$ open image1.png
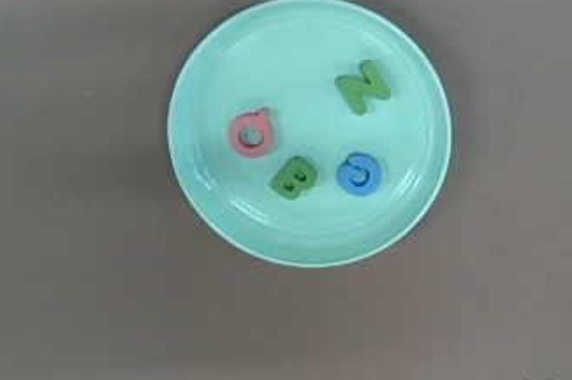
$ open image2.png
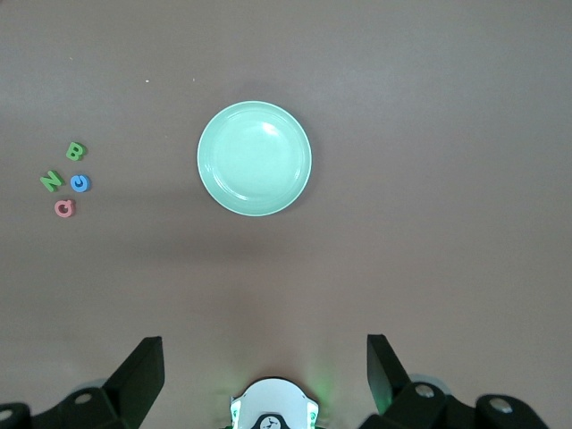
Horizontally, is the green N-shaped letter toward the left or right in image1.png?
right
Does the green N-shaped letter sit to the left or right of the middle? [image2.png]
left
